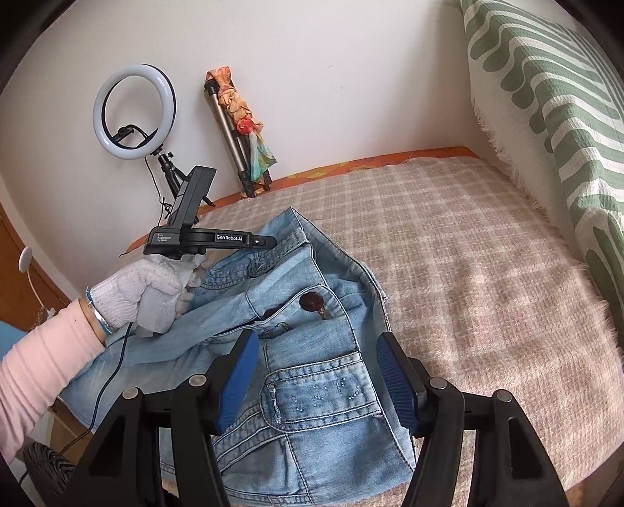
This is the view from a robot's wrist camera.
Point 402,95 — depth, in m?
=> 0.433 m
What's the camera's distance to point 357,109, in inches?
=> 18.5 in
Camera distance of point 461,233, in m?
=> 0.268 m
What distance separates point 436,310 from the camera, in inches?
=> 8.1 in
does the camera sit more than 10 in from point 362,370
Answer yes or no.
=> No
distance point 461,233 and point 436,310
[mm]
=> 125 mm
